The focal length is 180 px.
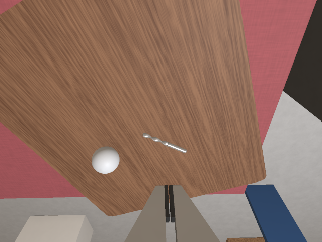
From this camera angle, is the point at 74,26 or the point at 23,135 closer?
the point at 74,26

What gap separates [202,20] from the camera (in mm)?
197

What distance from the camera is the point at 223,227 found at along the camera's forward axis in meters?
1.95

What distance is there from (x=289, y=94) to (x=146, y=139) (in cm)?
71.7

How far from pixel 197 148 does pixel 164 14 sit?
0.20 meters

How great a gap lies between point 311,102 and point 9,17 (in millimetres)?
811

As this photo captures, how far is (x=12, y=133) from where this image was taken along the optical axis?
28.6 centimetres

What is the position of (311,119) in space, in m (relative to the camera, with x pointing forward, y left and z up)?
(1.151, -0.958, 0.011)

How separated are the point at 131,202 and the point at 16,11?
36.8 cm

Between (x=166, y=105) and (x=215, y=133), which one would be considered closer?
(x=166, y=105)

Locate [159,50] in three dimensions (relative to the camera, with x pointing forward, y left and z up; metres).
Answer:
(0.214, 0.001, 0.084)

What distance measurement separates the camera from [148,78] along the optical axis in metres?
0.23

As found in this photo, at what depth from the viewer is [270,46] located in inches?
8.33

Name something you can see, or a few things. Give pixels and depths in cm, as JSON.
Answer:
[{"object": "ball", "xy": [105, 159], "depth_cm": 26.9}]

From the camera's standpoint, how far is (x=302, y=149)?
1297 mm

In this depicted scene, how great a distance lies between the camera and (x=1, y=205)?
1.73 m

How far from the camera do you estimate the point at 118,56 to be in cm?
21.9

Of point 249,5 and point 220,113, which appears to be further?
point 220,113
